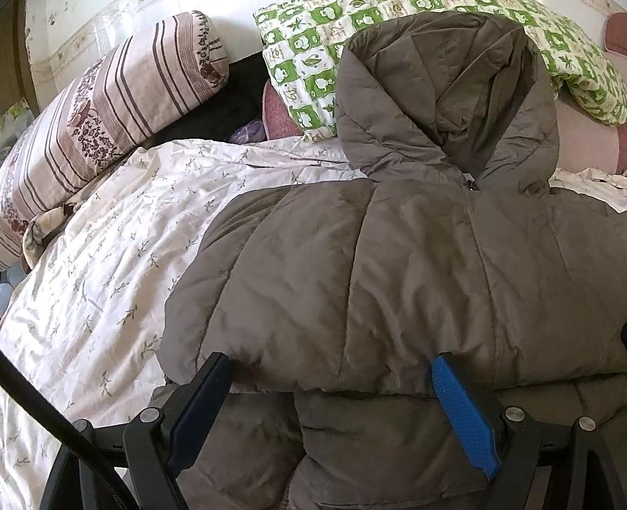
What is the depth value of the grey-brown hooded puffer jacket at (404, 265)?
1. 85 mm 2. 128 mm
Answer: 2
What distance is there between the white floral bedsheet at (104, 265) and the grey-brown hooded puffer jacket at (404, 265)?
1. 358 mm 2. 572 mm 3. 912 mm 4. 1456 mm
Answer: 1
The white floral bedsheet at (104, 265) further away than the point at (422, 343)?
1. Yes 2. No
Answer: 1
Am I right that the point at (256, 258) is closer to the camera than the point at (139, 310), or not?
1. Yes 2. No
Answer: 1
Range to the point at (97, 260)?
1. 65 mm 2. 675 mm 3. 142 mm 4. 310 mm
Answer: 4
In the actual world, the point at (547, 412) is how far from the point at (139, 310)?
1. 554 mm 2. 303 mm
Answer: 2
